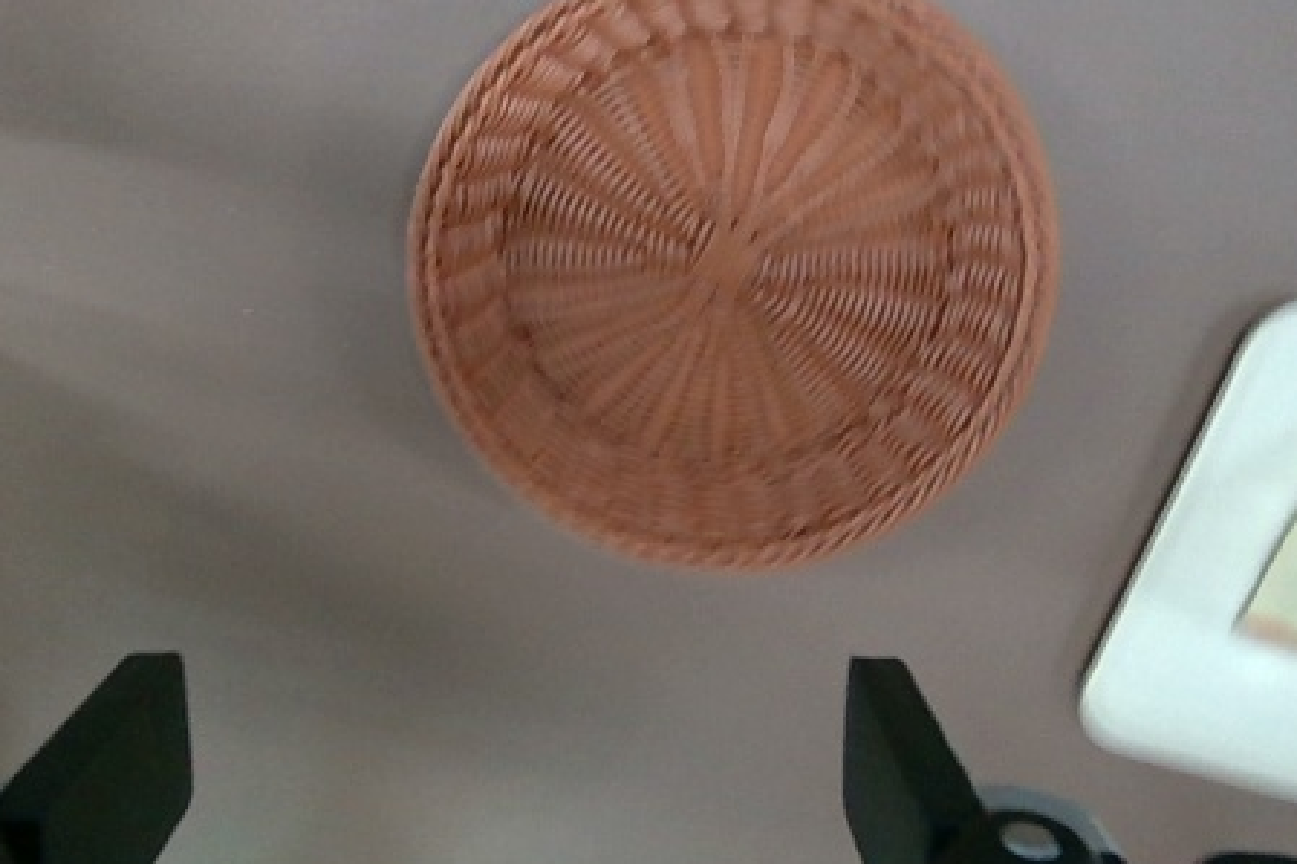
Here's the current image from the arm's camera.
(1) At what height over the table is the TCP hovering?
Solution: 41.0 cm
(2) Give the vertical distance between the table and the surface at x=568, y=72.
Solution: 2.8 cm
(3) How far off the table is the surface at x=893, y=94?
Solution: 2.1 cm
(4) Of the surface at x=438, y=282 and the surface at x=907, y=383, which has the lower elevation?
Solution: the surface at x=907, y=383
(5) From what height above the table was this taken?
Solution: 55.3 cm
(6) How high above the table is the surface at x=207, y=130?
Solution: 0.0 cm
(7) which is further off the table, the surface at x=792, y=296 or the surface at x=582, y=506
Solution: the surface at x=582, y=506
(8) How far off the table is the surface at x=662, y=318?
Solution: 1.5 cm
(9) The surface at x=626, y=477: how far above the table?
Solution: 2.7 cm
